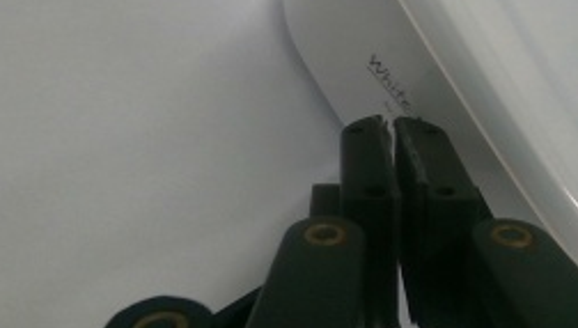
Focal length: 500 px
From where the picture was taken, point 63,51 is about 4.7 inches away.
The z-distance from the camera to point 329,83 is 4.9 inches.
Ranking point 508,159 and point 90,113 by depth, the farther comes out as point 90,113.
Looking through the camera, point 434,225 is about 2.9 inches away.
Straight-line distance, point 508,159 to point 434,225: 0.7 inches.
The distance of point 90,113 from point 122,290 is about 1.6 inches.
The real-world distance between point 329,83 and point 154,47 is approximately 1.7 inches.
